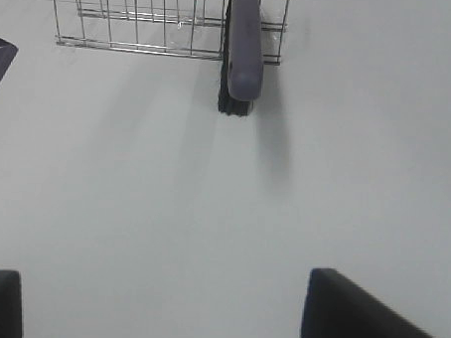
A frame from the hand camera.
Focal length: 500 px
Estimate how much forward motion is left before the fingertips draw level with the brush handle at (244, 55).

30.9 cm

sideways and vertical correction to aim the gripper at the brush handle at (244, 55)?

7.3 cm right, 1.9 cm up

